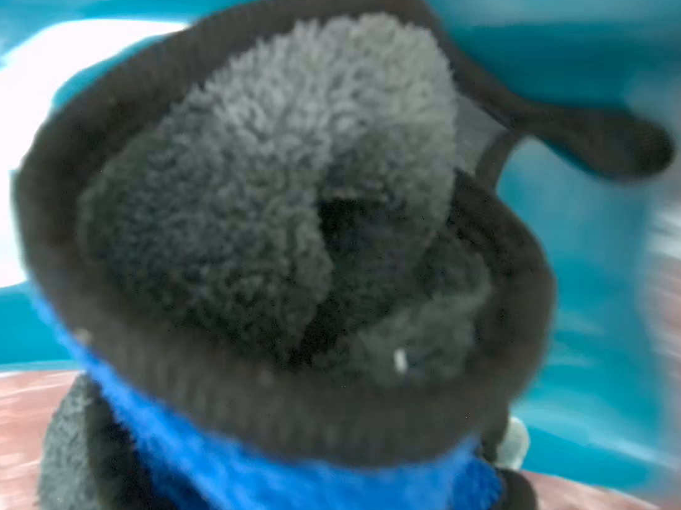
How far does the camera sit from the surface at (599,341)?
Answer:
167 mm
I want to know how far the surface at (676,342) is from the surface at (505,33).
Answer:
113 mm
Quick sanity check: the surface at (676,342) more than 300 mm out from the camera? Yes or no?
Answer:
no
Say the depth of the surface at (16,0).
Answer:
115 mm
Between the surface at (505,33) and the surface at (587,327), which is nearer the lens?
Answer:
the surface at (505,33)
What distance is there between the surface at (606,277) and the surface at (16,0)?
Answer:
216 mm
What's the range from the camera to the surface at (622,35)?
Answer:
142 mm
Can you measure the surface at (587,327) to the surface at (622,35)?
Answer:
88 mm
